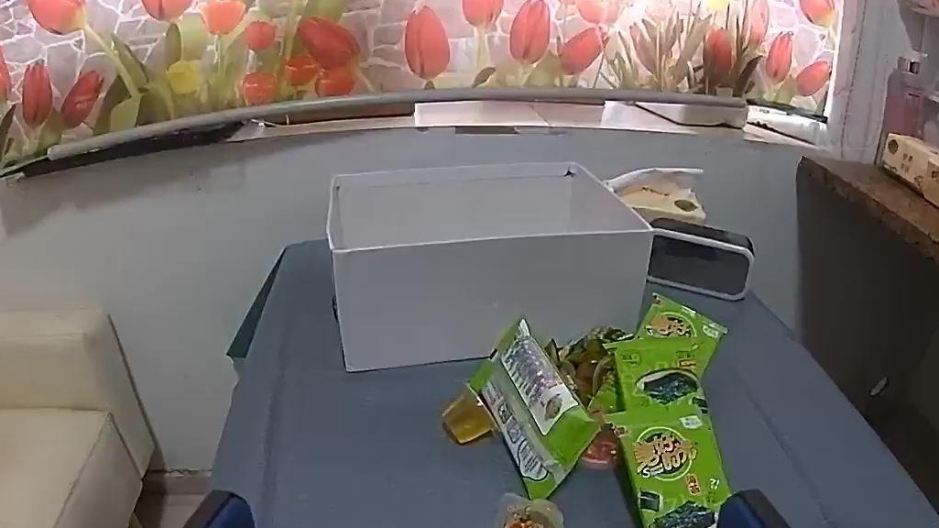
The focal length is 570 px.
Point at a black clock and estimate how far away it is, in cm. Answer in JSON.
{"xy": [700, 257], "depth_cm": 62.6}
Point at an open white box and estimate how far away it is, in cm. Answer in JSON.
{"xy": [489, 267], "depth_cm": 47.7}
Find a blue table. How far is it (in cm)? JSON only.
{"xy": [389, 522], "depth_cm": 36.7}
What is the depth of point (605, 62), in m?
0.759
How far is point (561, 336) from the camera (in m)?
0.538
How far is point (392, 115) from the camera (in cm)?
81.4
